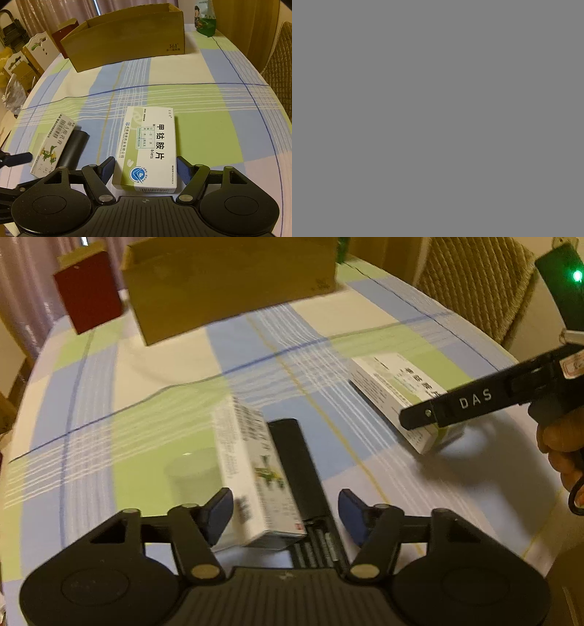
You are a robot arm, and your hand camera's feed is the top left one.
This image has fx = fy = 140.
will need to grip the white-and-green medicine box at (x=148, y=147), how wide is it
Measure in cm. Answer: ~6.1 cm.
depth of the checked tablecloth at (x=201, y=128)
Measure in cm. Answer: ~20.4 cm.
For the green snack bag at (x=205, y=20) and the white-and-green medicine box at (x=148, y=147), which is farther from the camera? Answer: The green snack bag.
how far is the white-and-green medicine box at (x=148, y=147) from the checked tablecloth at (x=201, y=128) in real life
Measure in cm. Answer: ~10.6 cm.
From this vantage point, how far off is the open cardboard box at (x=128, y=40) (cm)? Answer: ~29.7 cm.
